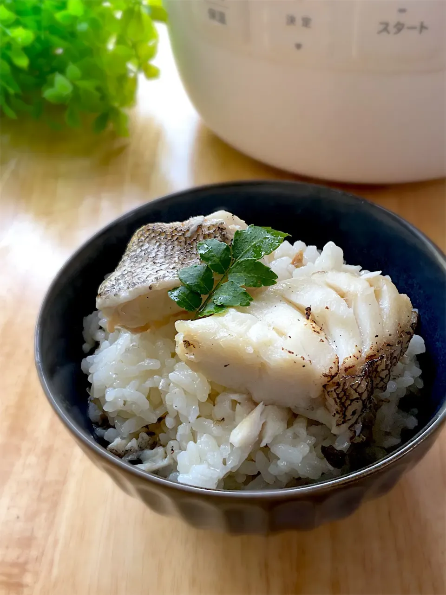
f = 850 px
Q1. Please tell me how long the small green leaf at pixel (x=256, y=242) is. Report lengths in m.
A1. 0.017 meters.

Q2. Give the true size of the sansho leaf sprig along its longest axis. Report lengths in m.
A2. 0.037 meters.

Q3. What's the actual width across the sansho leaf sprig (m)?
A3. 0.023 meters.

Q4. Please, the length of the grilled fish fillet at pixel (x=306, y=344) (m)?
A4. 0.065 meters.

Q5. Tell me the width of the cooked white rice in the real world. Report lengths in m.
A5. 0.096 meters.

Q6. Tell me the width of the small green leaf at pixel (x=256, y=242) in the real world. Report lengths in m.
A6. 0.010 meters.

